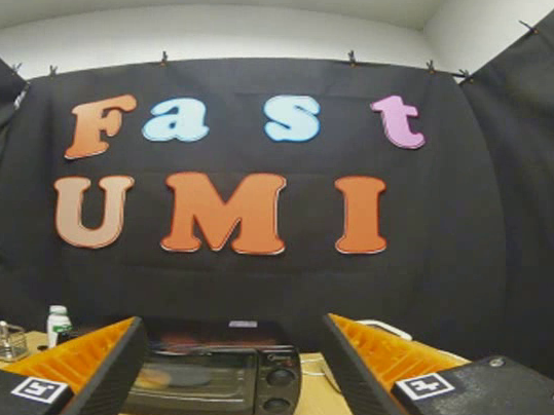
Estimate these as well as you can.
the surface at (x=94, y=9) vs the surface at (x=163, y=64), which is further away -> surface at (x=94, y=9)
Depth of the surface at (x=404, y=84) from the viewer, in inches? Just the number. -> 43.1
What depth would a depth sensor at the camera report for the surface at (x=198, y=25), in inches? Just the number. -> 70.2
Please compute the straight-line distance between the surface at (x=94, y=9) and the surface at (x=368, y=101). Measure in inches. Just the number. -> 80.6
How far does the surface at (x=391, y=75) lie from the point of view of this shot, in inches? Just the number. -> 43.3
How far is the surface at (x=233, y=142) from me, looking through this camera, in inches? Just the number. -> 39.2
